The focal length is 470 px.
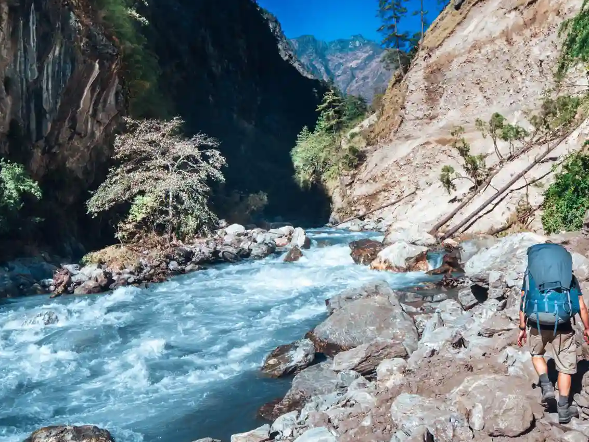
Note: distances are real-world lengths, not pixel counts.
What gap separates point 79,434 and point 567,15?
87.9 feet

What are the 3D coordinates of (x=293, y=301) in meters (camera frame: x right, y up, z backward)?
(0.05, -2.10, -12.70)

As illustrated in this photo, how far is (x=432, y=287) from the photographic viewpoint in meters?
11.8

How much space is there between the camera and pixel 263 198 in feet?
97.0

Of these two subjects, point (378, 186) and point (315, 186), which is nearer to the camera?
point (378, 186)

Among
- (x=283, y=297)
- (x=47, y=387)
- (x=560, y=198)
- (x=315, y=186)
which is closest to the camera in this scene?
(x=47, y=387)

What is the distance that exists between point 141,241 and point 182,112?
16042 millimetres

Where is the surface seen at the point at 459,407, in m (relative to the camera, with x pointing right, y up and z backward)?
(1.52, -1.70, -4.27)

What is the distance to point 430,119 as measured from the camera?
1186 inches

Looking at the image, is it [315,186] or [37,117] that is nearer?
[37,117]

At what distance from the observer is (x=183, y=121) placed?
2379 cm

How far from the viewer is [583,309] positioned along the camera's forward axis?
3.85 meters

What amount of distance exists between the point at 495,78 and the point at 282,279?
783 inches

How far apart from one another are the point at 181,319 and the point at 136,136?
11202mm

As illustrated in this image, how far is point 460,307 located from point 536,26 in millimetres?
23085

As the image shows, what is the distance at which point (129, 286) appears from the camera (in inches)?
610

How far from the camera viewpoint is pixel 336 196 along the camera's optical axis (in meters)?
33.0

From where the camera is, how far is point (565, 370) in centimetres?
379

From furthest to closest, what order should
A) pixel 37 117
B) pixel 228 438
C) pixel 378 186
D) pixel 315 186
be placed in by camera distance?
1. pixel 315 186
2. pixel 378 186
3. pixel 37 117
4. pixel 228 438

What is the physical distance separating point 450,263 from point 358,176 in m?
18.3

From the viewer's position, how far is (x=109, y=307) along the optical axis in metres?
13.1

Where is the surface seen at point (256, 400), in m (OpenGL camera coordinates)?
(-0.53, -2.67, -7.39)

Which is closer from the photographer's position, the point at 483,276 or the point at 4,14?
the point at 483,276
